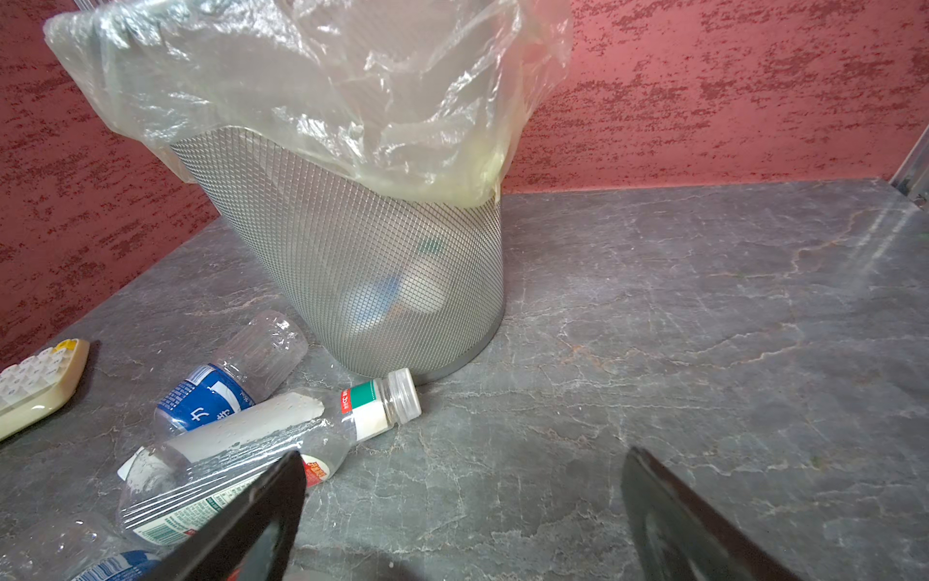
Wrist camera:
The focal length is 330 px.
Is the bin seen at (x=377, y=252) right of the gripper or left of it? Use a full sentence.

Compared with the jaws, the bin seen at (x=377, y=252) is off to the left.

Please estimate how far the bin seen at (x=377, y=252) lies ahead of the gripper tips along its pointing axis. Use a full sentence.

Looking down the gripper's axis, the fingertips are behind the bin seen at (x=377, y=252) by 14.5 centimeters.

